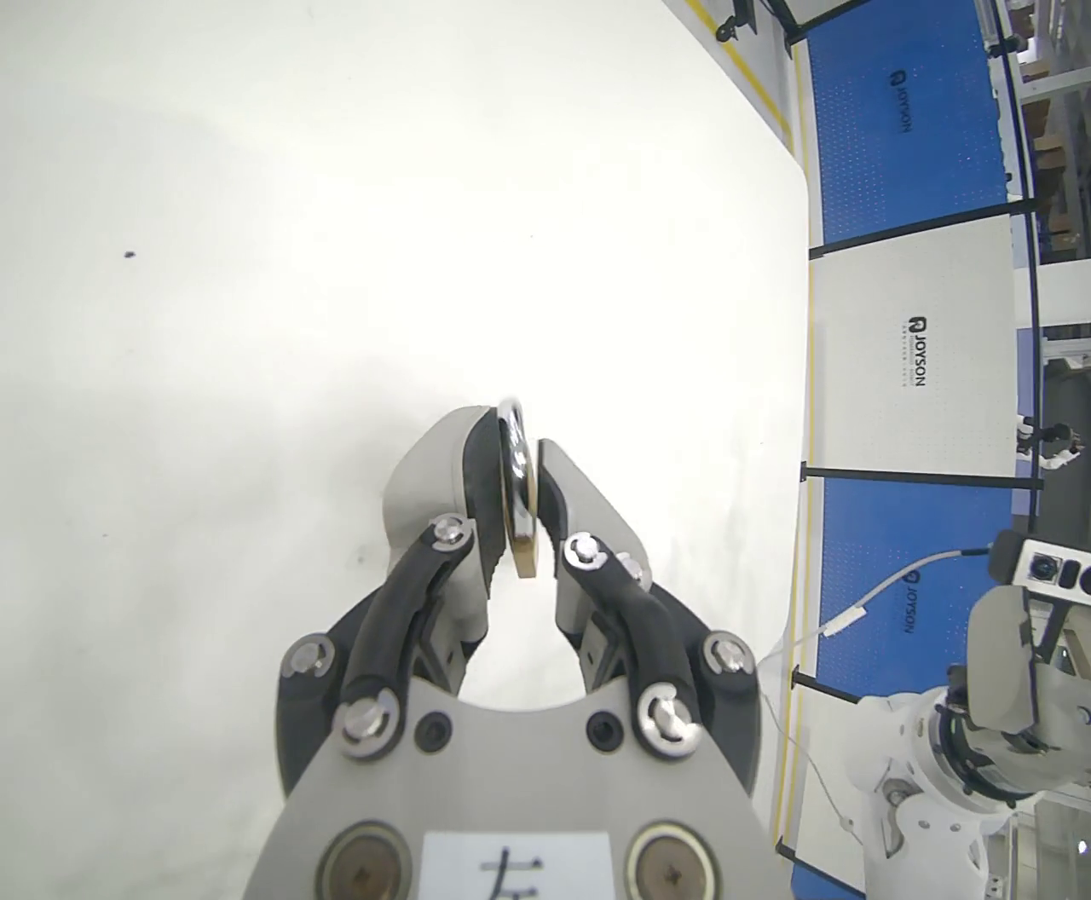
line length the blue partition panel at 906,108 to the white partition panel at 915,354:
1399 millimeters
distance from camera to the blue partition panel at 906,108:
2030 millimeters
